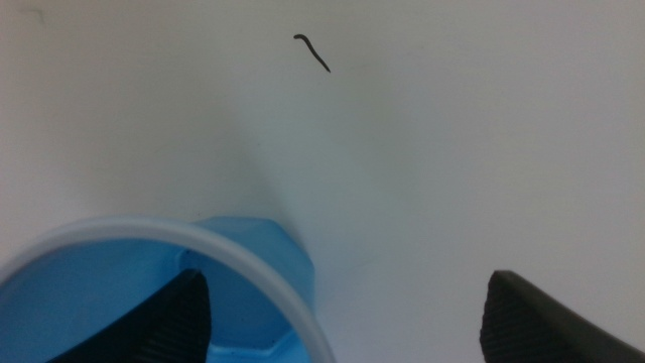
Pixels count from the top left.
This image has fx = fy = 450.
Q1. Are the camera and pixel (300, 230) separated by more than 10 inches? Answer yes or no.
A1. No

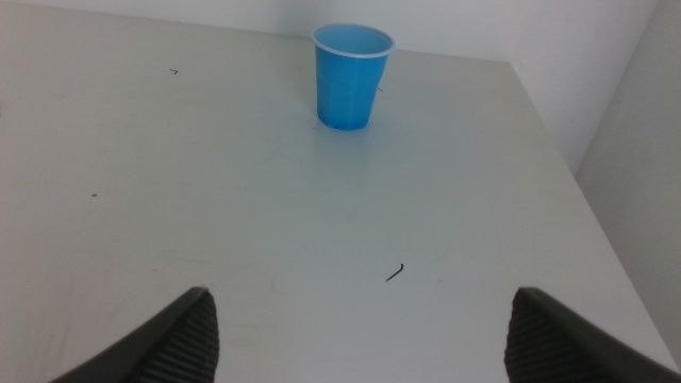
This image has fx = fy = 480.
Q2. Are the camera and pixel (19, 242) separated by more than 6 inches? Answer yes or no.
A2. Yes

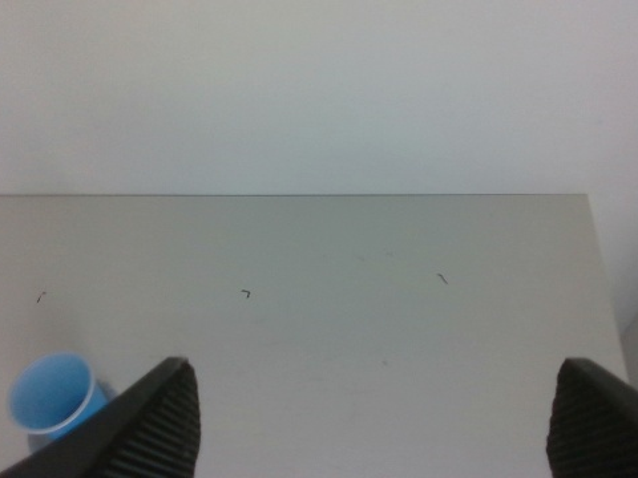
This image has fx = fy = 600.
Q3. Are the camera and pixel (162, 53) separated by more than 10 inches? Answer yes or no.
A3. Yes

